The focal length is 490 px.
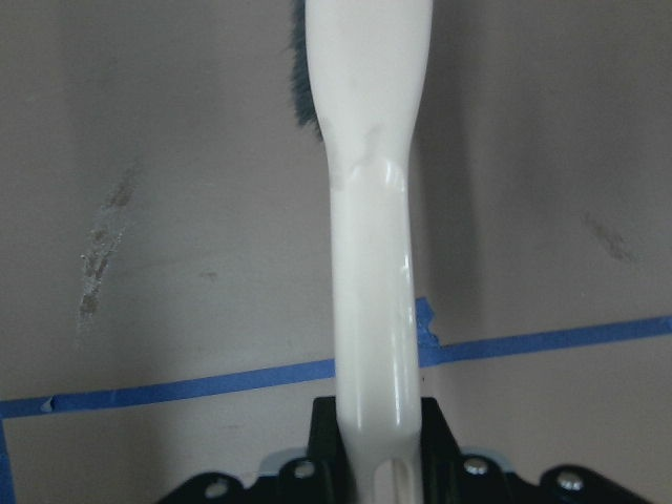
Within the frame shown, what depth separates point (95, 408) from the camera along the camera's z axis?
0.266 metres

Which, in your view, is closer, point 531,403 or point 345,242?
point 345,242

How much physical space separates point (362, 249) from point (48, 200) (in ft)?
0.676

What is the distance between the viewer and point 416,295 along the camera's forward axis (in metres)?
0.261

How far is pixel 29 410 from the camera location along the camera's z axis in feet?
0.876

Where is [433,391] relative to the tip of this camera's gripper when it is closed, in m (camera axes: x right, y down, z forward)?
(0.039, 0.017, 0.102)

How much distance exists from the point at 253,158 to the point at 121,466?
18.3 cm

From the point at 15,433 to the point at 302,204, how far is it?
0.203m

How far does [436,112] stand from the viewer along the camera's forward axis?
257mm

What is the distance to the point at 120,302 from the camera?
264mm

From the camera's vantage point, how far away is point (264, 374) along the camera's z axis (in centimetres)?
26.3

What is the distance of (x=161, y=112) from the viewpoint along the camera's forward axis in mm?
260

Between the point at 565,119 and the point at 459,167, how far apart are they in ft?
0.200

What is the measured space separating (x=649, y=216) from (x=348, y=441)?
21.5 centimetres

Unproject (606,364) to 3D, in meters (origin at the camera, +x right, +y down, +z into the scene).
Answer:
(0.143, 0.060, 0.260)

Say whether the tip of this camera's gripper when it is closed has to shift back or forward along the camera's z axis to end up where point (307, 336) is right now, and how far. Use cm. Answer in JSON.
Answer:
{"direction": "forward", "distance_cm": 10.3}

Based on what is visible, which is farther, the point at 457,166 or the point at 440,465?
the point at 457,166

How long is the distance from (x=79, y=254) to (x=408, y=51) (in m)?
0.210

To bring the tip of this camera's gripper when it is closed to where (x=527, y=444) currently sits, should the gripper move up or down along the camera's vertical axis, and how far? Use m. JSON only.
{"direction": "down", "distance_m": 0.046}

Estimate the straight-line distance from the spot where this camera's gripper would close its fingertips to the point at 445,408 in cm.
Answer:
11.6

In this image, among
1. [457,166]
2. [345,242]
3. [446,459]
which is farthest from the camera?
[457,166]

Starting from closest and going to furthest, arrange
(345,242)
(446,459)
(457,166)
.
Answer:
(446,459)
(345,242)
(457,166)

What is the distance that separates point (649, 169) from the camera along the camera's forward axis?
256 mm

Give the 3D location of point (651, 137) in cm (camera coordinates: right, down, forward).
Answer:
(16.5, -6.1, 25.6)

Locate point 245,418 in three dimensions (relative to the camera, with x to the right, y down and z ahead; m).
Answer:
(-0.050, 0.090, 0.265)

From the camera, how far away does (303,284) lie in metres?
0.262

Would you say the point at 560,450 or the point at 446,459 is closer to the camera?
the point at 446,459
